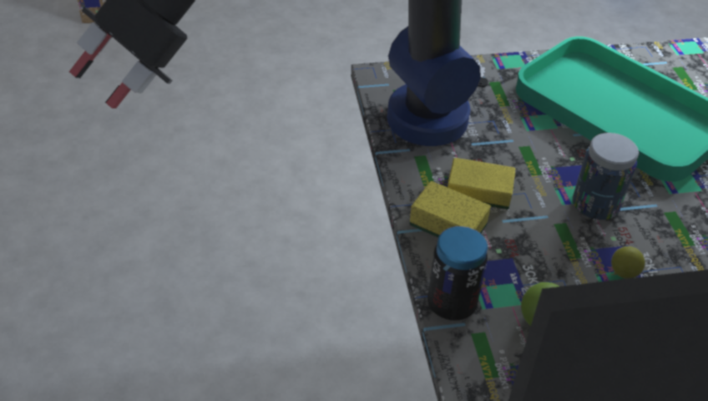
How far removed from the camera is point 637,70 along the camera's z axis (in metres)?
1.401

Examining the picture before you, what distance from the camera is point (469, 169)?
3.931ft

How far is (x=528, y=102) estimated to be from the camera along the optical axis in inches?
53.49

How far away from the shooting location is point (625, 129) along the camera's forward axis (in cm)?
131.7

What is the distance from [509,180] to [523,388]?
1.913 ft

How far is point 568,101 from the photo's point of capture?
53.68 inches

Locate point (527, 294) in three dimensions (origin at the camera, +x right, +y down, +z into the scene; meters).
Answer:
(0.214, 0.116, 1.022)

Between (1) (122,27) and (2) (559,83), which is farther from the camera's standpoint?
(2) (559,83)

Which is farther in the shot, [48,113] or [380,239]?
[48,113]

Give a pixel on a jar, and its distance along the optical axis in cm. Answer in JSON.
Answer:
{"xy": [605, 175], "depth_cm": 111.3}

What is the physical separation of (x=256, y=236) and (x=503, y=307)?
108.1 centimetres

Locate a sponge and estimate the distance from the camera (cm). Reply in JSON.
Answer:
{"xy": [482, 181], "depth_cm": 118.0}

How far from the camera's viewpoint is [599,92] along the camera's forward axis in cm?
138.3

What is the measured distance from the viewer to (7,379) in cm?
174.5

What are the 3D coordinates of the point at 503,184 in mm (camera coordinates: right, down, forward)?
(213, -23, 1178)

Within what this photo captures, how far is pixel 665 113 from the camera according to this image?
4.425ft

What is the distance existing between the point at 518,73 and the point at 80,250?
1.163 m

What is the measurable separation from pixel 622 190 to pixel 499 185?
16.7 cm

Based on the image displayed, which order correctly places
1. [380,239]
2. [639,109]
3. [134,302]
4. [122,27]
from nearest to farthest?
[122,27] < [639,109] < [134,302] < [380,239]
